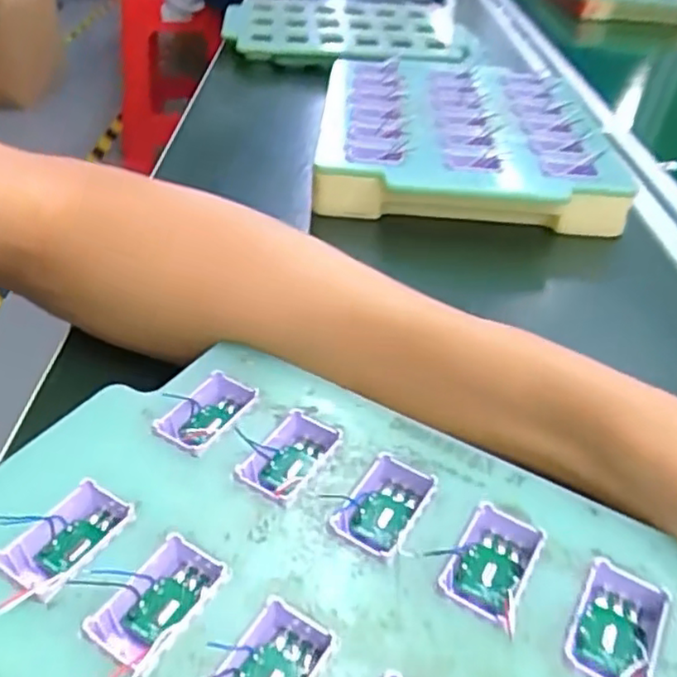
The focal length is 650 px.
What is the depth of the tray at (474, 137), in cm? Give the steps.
Edge pixels: (314, 160), (637, 186)
True size ≈ 21.6 cm
Size in pixels = √((637 − 314)² + (186 − 160)²) = 324 px
Depth = focal length × true size ÷ size in pixels = 650 × 21.6 ÷ 324 = 43.3 cm
